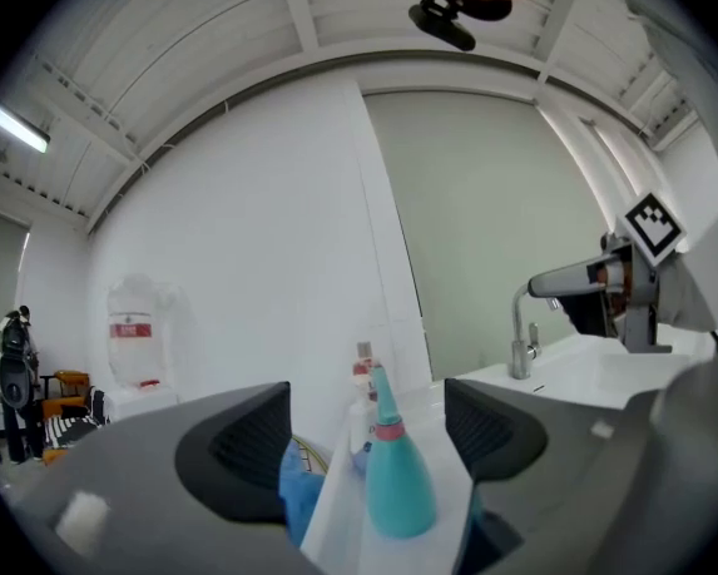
The point at (475, 191) has a depth from the camera of 74.9 cm.
The range from the camera to the point at (341, 264) is 58.3 cm.
The point at (348, 138) is more remote from the camera than the point at (382, 340) by 18.2 cm.
The camera sees the point at (204, 335) at a depth of 62.0 cm.
The point at (540, 352) sits 38.6 cm from the camera.
Along the camera's viewing axis, the point at (316, 405) is 51.1 cm out.
